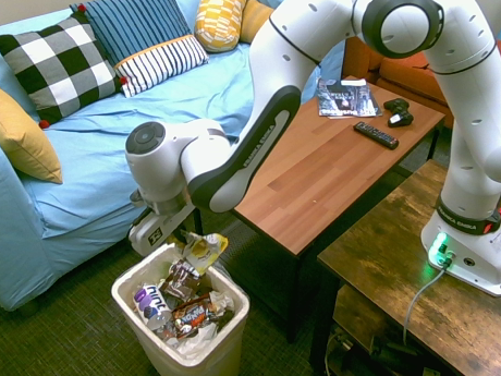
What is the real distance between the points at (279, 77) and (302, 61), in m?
0.044
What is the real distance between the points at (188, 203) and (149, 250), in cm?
11.4
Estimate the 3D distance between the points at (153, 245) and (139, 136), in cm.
24.3
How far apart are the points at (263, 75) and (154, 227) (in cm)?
36.3
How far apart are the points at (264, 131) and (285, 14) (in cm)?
18.1
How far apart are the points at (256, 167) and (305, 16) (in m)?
0.249
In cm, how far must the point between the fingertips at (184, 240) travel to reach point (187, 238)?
1.8
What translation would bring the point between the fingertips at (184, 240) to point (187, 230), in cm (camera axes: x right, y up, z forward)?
1.3, 2.8, -2.7
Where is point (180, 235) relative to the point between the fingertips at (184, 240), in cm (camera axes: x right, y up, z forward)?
0.0, 2.1, -4.4
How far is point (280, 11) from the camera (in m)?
0.673
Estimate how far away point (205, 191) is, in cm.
68.6
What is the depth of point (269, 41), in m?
0.665
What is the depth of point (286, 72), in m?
0.663
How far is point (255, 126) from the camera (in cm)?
66.7
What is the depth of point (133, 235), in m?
0.788
